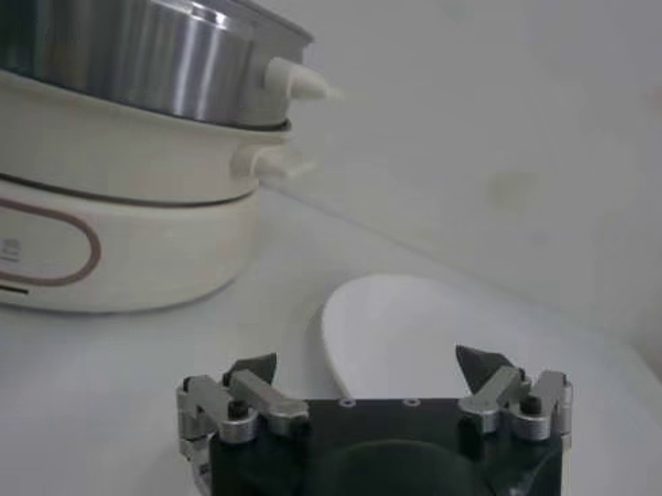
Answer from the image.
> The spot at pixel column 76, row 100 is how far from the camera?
around 237 millimetres
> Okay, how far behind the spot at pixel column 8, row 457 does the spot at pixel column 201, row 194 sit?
around 98 millimetres
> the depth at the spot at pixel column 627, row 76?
around 540 millimetres
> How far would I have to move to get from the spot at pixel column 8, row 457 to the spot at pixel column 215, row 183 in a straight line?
around 188 millimetres
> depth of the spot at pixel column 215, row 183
around 310 millimetres
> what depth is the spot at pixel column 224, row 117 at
around 290 millimetres
